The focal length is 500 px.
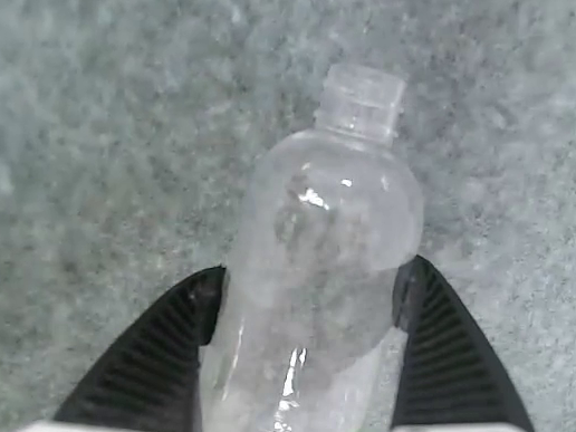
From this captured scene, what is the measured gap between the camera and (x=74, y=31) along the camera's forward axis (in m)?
0.118

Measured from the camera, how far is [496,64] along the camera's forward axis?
0.148 m

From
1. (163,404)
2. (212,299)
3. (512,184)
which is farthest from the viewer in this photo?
(512,184)

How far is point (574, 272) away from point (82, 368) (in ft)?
0.551

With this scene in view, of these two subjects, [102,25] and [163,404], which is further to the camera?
[102,25]

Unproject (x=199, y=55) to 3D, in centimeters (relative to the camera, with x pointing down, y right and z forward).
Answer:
(-4.0, -2.2, 12.6)

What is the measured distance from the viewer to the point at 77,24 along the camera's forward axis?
0.118m

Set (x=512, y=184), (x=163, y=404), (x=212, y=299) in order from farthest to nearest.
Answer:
(x=512, y=184)
(x=212, y=299)
(x=163, y=404)

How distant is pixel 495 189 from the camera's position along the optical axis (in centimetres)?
16.2

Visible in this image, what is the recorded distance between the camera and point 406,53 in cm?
14.0

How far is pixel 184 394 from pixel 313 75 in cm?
8.6

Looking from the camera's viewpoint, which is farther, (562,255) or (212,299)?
(562,255)

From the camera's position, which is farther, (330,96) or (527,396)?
(527,396)

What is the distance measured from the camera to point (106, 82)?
12.3cm

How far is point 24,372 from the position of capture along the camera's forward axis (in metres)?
0.140

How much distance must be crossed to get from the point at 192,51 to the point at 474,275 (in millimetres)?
116

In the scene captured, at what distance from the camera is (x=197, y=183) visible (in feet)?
0.446

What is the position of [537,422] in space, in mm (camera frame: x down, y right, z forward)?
(84, 101, 202)

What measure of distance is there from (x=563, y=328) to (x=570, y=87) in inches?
3.62

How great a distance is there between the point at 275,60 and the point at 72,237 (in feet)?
0.226

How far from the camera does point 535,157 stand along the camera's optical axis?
162 mm

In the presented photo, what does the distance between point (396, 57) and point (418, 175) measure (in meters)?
0.036

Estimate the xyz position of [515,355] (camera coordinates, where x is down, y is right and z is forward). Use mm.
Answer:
(53, 85, 187)
